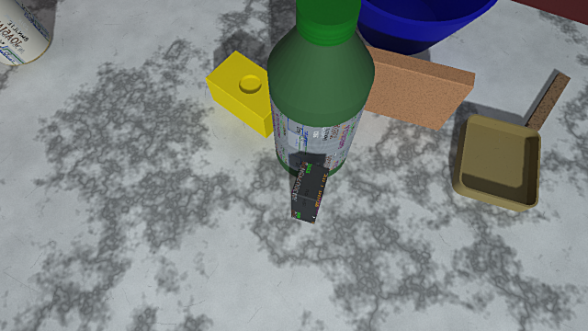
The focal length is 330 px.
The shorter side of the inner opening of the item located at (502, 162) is 58 mm.
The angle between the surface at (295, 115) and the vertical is 0 degrees.
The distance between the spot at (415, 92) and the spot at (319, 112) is 119 mm.
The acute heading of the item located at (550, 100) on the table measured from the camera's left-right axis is 51 degrees.
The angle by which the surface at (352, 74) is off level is 58 degrees.
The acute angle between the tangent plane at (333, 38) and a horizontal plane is 90 degrees.
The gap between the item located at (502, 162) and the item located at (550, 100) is 11 mm.
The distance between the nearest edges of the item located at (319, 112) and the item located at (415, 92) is 22 mm.
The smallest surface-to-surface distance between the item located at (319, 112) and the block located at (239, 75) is 4 mm.
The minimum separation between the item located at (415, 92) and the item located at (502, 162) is 19 mm.
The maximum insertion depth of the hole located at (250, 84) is 4 mm.
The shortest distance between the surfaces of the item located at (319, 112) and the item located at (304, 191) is 10 mm.
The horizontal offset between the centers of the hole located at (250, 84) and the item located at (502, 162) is 216 mm.
